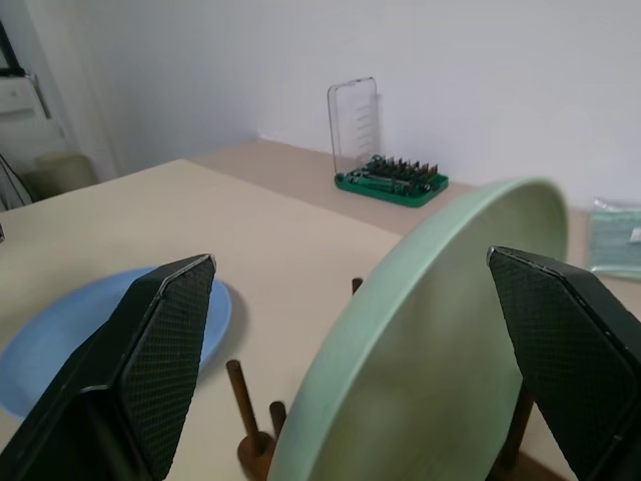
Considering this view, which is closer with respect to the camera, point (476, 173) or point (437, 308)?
point (437, 308)

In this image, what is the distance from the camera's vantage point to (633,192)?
1.549 feet

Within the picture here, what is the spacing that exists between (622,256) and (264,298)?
0.362 meters

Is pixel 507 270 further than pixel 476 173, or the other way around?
pixel 476 173

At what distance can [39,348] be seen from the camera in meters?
0.342

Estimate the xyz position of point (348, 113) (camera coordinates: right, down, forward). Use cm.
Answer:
(5.2, -20.6, 63.8)

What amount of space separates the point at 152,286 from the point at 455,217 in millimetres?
74

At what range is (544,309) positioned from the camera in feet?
0.252

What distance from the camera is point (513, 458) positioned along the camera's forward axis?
20.4 centimetres

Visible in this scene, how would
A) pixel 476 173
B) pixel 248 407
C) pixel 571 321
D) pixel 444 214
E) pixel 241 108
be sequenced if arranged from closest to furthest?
pixel 571 321, pixel 444 214, pixel 248 407, pixel 476 173, pixel 241 108

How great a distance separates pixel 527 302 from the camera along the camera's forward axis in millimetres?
83

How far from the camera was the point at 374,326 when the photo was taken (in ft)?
0.284

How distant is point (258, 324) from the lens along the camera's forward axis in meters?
0.363

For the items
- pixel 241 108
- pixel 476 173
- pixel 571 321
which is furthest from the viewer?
pixel 241 108

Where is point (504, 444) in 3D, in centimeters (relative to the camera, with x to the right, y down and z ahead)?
(9.7, 10.5, 20.2)

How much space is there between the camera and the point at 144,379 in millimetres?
63

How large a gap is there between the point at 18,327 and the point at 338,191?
0.440 metres

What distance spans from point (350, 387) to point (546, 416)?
0.128 ft

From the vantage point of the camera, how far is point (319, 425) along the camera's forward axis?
8.3 centimetres

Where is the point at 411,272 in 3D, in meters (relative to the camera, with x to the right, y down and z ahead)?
(0.022, 0.007, 0.093)

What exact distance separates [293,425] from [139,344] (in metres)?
0.043

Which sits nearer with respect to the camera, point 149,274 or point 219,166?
point 149,274

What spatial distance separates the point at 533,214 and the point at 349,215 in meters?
0.425
